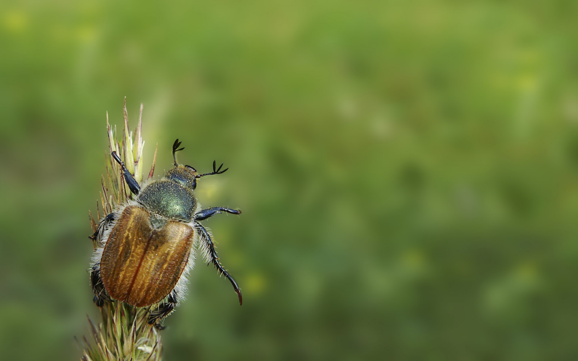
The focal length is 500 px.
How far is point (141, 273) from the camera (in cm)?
3.4
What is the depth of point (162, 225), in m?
0.038
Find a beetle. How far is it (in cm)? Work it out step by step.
Position in the image: (155, 241)
Opposite edges: (124, 302), (192, 167)
Size in the image = sqrt((192 - 124)^2 + (302 - 167)^2) = 151 px
Actual size ≈ 1.1 cm
Depth = focal length * actual size / size in the image = 500 * 1.1 / 151 = 3.6 cm
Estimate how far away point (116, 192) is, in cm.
3.9
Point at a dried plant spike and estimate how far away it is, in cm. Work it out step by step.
Position in the image: (119, 315)
Opposite edges: (121, 359), (123, 103)
Size in the image = sqrt((123 - 121)^2 + (359 - 103)^2) = 256 px
Actual size ≈ 1.8 cm
Depth = focal length * actual size / size in the image = 500 * 1.8 / 256 = 3.5 cm
